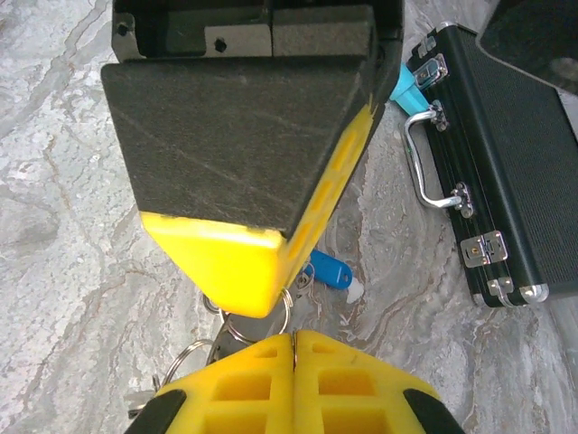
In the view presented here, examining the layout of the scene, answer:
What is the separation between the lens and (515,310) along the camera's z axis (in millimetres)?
369

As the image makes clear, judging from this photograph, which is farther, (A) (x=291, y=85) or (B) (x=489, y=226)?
(B) (x=489, y=226)

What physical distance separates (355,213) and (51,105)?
0.23m

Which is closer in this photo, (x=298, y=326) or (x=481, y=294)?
(x=298, y=326)

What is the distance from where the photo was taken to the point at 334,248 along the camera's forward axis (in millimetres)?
283

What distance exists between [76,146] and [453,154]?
0.33 meters

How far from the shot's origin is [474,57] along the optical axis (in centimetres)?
37.1

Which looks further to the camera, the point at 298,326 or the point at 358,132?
the point at 298,326

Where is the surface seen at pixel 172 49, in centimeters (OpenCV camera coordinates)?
(-2.8, -4.0, 8.3)

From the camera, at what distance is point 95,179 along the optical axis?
21.4 cm

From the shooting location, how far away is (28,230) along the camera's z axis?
0.19 metres

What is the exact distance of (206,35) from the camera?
0.07 m

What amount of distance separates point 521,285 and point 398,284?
0.336ft

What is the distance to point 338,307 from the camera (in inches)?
10.48

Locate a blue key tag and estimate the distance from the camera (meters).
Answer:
[330,269], 0.256 meters

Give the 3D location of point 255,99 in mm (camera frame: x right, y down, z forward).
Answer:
(-7, -23, 68)

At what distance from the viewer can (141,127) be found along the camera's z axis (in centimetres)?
7.6

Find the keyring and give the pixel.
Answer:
(284,318)

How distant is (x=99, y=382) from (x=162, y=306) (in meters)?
0.05

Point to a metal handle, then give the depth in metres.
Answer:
(419,172), 0.351 metres
